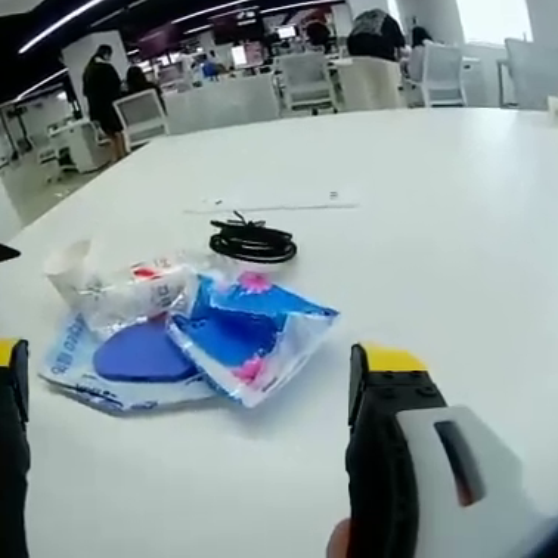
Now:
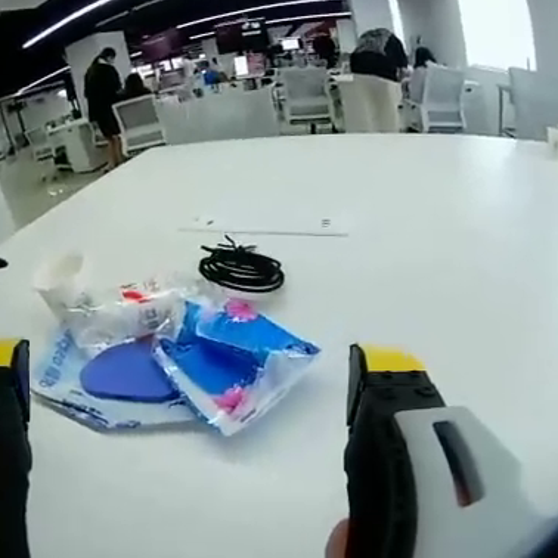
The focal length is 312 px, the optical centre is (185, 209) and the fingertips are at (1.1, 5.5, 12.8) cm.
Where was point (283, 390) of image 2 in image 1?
[305, 357]
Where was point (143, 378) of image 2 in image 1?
[158, 357]
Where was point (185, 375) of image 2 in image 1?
[201, 350]
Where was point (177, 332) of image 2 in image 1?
[191, 308]
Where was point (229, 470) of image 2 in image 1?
[251, 446]
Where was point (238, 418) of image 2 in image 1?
[259, 388]
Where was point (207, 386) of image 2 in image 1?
[225, 359]
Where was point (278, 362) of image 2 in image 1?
[297, 323]
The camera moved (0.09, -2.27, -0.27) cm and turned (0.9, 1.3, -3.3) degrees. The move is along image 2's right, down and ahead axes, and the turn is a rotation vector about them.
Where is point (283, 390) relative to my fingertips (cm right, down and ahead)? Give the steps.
In image 1: (305, 357)
Lens distortion: too large to triangulate
Estimated depth ≈ 19.0 cm
Right of the camera ≈ 7.1 cm
Down from the camera ≈ 13.0 cm
From the fingertips = (right, down, depth) - fingertips = (7.1, 13.0, 19.0) - (1.1, 5.5, 12.8) = (6.0, 7.5, 6.2) cm
If I closed now, would that point be between the fingertips? no
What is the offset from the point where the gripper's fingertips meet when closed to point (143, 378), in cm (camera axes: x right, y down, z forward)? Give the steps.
In image 1: (158, 357)
Lens distortion: too large to triangulate
Estimated depth ≈ 26.6 cm
Right of the camera ≈ -4.0 cm
Down from the camera ≈ 16.2 cm
From the fingertips = (right, down, depth) - fingertips = (-4.0, 16.2, 26.6) - (1.1, 5.5, 12.8) = (-5.1, 10.7, 13.8) cm
If I closed now, would that point be between the fingertips? no
